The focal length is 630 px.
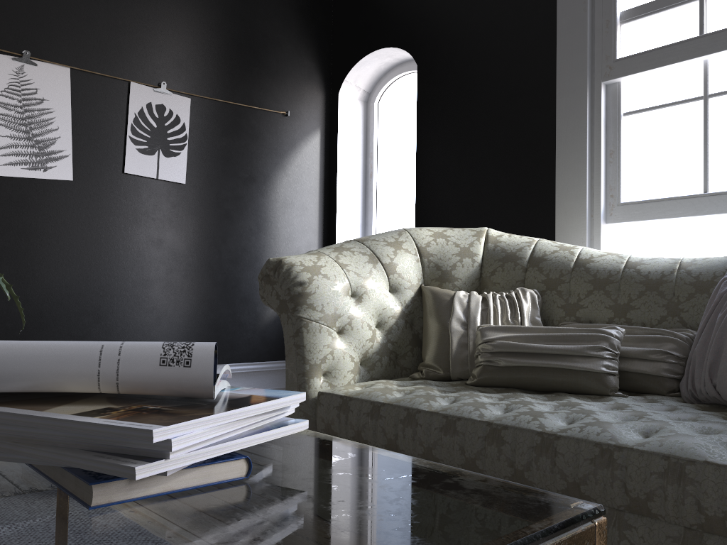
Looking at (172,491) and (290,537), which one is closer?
(290,537)

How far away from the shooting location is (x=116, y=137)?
3.81 metres

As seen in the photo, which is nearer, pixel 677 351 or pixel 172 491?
pixel 172 491

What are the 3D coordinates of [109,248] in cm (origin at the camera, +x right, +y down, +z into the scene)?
(-152, -22, 378)

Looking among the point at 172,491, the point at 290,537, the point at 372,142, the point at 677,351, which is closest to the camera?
the point at 290,537

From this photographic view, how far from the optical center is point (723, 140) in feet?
9.36

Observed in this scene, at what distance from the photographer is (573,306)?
261 centimetres

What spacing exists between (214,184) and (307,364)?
2232mm

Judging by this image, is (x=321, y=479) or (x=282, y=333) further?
(x=282, y=333)

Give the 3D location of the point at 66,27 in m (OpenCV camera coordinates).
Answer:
(-1.71, -1.49, 3.63)

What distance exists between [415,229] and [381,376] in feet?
2.48

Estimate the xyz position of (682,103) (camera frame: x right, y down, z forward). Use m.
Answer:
(1.51, -0.86, 2.98)

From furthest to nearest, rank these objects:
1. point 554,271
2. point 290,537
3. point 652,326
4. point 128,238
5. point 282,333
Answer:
point 282,333
point 128,238
point 554,271
point 652,326
point 290,537

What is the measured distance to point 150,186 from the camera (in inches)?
156

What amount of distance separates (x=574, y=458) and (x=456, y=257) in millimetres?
1414

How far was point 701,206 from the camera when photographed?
2.88 metres

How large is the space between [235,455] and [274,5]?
180 inches

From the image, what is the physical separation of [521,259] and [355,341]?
861mm

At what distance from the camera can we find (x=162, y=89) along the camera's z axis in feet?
13.1

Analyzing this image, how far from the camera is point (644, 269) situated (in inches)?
98.9

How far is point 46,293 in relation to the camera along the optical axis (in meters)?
3.54

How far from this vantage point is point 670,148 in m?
3.02

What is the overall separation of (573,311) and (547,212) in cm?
108
